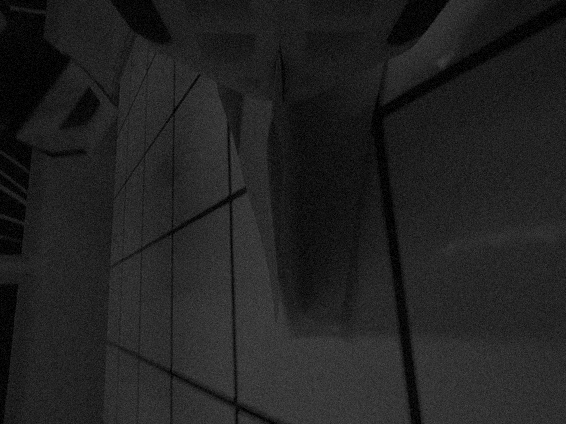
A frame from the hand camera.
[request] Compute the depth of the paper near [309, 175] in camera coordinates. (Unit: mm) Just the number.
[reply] 124
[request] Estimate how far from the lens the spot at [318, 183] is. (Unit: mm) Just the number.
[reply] 121
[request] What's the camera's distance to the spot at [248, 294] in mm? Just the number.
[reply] 160
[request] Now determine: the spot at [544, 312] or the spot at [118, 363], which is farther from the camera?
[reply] spot at [118, 363]
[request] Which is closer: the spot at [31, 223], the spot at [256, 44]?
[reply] spot at [256, 44]
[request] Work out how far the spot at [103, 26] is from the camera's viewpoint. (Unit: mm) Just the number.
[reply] 657
